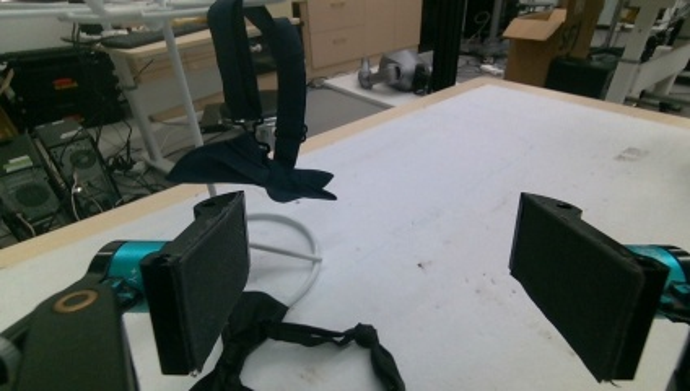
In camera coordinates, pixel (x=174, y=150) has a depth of 1997 mm.
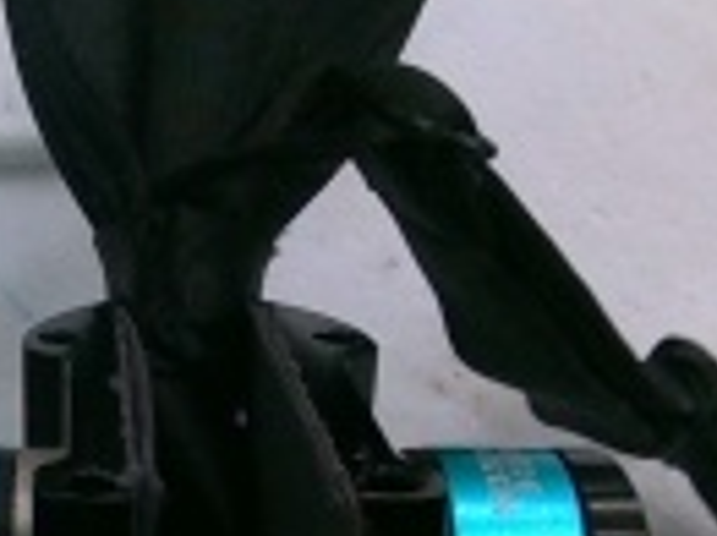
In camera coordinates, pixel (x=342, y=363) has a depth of 93 mm.
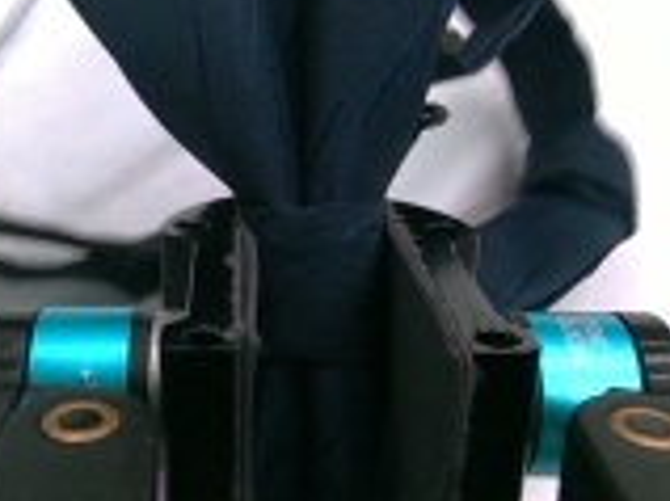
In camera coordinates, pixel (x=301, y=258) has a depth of 84 mm.
